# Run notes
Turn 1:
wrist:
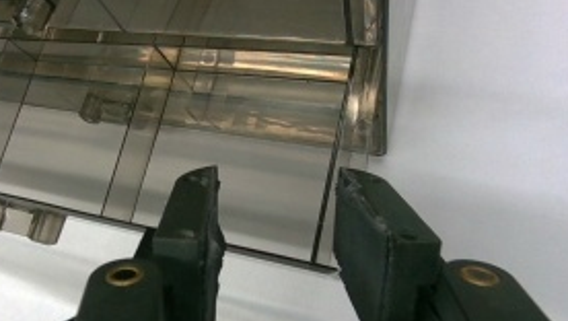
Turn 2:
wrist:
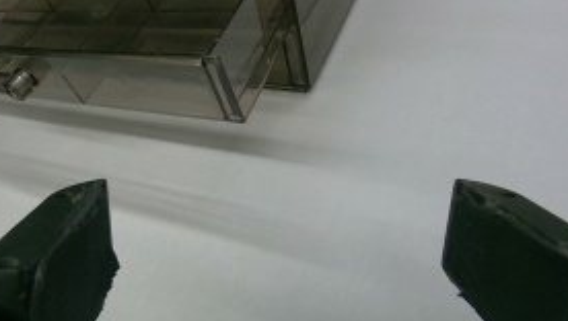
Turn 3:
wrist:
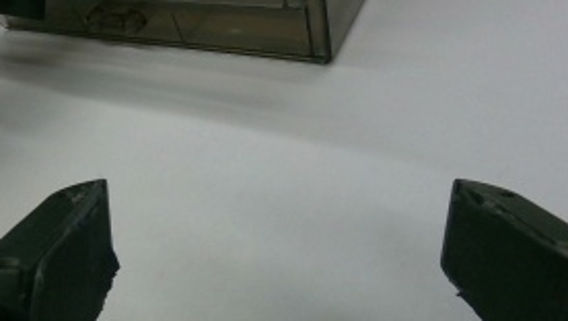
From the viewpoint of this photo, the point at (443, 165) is 16.0cm away.
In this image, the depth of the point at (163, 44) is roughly 23.6cm.
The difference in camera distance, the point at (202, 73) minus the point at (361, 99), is 3.1cm.
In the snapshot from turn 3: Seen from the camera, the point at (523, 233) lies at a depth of 7.7cm.
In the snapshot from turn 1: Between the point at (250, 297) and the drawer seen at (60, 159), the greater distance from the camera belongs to the drawer seen at (60, 159).
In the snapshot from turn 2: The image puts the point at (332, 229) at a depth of 16.4cm.
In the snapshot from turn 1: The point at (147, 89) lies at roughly 18.2cm from the camera.
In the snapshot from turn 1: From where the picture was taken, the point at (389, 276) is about 7.5cm away.
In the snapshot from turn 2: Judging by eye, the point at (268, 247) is 16.3cm from the camera.
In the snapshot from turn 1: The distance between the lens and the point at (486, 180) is 17.1cm.
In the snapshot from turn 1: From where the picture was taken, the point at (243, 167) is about 19.2cm away.
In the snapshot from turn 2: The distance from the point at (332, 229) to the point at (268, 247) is 2.4cm.
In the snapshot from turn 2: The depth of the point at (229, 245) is 16.6cm.
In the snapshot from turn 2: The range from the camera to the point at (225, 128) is 21.1cm.
